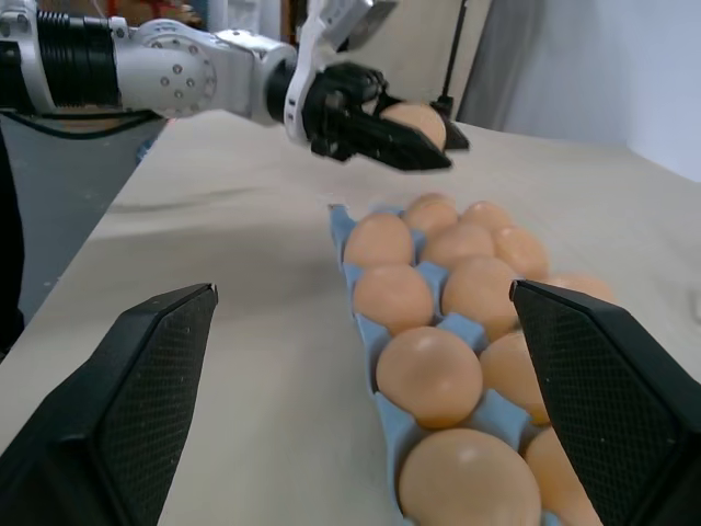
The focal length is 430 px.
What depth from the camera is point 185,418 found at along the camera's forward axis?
0.082 m

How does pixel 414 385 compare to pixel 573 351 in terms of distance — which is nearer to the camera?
pixel 573 351

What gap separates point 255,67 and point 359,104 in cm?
8.2

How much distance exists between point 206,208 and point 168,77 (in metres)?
0.130

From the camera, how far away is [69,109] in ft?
0.908

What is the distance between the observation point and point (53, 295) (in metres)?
0.271

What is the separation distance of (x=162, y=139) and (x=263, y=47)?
10.53 inches

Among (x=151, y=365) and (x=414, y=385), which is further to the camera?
(x=414, y=385)

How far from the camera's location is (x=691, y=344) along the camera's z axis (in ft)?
1.039

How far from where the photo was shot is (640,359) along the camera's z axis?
0.064 m

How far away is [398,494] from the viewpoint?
0.166m

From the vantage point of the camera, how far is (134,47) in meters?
0.271

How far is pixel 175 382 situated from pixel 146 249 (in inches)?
10.77

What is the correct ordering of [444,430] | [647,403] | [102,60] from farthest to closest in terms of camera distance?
[102,60], [444,430], [647,403]

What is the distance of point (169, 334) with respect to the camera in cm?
7.5

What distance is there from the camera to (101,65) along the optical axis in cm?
26.5

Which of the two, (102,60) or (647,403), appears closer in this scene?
(647,403)

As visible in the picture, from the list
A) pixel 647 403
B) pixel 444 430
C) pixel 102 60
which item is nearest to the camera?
pixel 647 403

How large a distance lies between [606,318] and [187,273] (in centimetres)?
28.0

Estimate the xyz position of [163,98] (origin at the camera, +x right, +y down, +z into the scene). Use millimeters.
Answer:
(-121, -111, 289)

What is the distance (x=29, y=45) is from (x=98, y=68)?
0.035m

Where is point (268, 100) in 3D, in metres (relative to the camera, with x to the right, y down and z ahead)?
(-0.053, -0.115, 0.306)

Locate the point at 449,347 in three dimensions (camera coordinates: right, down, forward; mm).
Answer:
(46, 37, 189)
